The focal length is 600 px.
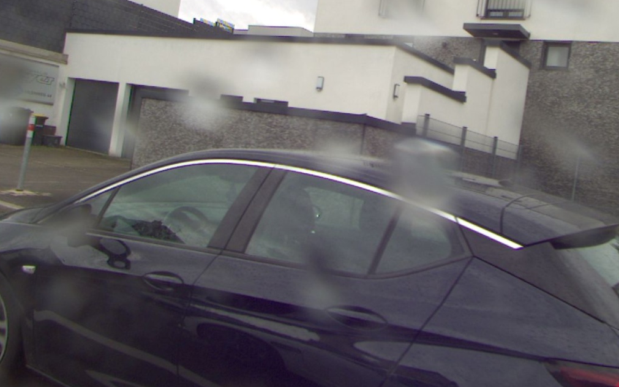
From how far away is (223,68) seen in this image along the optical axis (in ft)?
51.6

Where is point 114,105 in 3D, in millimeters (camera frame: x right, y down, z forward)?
(-5780, -2581, 18611)

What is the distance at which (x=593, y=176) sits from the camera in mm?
14853

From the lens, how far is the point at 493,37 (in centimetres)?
1618

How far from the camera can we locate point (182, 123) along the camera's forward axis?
12062mm

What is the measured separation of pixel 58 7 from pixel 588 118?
15992 mm

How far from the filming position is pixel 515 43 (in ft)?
54.0

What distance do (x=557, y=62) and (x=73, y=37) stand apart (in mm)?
14667

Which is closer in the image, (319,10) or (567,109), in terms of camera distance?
(567,109)

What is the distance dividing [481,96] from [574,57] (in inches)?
152

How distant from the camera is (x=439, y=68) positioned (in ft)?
47.6

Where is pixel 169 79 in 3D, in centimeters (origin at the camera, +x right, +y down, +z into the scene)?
(-382, -306, 1690)

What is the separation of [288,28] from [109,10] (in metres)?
35.1

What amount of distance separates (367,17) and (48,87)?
1011cm

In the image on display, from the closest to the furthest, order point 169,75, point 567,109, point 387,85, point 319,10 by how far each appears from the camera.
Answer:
point 387,85 < point 567,109 < point 169,75 < point 319,10

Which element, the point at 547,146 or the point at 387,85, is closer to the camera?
the point at 387,85

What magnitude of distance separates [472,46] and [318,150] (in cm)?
881

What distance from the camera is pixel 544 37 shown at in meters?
15.7

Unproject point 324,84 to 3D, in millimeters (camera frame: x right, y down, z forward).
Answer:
(366, -2427, 13762)

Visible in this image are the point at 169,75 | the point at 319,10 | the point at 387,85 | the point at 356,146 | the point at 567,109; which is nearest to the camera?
the point at 356,146

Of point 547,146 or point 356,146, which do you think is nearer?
point 356,146

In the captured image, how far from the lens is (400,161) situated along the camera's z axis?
1073 cm

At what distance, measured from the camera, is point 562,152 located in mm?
15358
